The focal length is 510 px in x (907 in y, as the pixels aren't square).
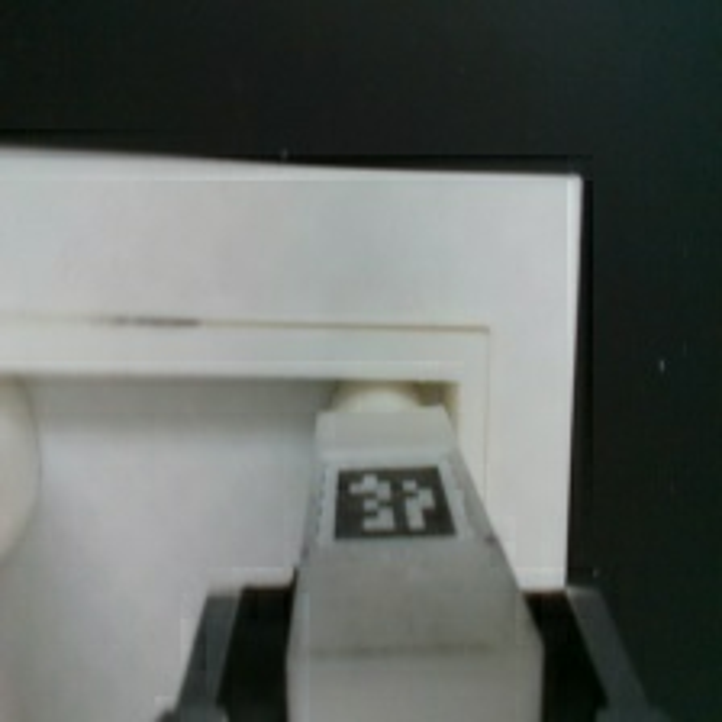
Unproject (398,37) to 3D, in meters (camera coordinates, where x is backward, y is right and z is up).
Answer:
(-0.141, 0.009, 0.050)

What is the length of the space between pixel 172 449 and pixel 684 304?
0.501ft

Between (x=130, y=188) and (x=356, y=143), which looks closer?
(x=130, y=188)

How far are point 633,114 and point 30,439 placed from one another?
0.180m

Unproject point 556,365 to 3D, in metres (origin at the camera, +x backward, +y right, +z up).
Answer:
(-0.121, 0.045, -0.001)

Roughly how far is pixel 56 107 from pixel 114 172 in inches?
1.61

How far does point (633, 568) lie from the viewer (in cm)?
15.8

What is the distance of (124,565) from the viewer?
15.3 centimetres

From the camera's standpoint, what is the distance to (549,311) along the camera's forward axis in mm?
120

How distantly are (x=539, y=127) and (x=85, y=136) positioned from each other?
127 mm

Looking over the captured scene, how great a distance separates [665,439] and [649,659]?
0.040 m

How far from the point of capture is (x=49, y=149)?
0.466ft

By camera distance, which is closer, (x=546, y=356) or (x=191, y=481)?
(x=546, y=356)

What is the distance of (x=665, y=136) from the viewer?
146mm

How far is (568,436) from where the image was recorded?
12.3 cm

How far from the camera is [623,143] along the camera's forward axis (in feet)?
0.477

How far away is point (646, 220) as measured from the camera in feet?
0.485

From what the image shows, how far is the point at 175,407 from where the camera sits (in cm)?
14.9

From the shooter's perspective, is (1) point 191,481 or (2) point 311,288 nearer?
(2) point 311,288

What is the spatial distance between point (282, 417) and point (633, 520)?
0.108m

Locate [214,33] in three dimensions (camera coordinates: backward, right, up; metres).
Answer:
(-0.140, -0.042, 0.050)
